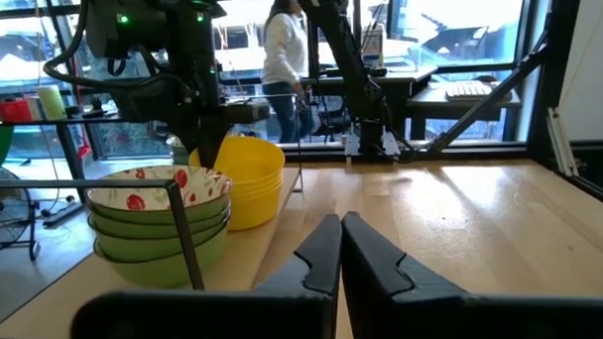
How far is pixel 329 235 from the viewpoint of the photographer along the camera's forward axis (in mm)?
85

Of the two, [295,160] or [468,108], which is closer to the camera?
[295,160]

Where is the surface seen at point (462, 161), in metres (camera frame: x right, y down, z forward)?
(0.360, -0.019, 0.703)

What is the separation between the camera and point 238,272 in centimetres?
32.6

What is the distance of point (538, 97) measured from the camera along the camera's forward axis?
64.2cm

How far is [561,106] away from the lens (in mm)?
646

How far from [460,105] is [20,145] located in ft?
12.945

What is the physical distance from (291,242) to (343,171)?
0.939 ft

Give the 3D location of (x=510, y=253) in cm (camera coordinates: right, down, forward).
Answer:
(25.9, 10.4, 38.7)

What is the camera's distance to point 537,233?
42.4 cm

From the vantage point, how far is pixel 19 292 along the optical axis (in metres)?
1.648

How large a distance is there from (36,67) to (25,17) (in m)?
0.454

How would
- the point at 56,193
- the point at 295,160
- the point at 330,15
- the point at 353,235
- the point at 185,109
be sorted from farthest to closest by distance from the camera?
1. the point at 56,193
2. the point at 295,160
3. the point at 330,15
4. the point at 185,109
5. the point at 353,235

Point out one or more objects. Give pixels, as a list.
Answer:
- person [286,49]

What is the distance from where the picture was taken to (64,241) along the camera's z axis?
2113 mm

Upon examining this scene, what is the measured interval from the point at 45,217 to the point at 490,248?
2.918 m

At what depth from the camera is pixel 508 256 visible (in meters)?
0.383

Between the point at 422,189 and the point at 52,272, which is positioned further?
the point at 52,272
